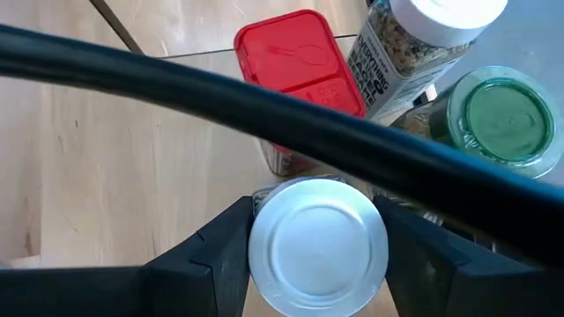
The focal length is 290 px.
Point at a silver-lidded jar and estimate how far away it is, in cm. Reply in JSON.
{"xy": [318, 246], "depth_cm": 8.1}
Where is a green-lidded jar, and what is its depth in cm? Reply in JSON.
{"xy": [502, 119], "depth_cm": 9.5}
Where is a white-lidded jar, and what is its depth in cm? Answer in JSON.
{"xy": [423, 40], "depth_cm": 11.5}
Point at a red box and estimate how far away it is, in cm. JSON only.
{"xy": [300, 65], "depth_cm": 11.9}
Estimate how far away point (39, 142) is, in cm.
23.6
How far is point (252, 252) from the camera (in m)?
0.081
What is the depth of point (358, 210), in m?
0.082
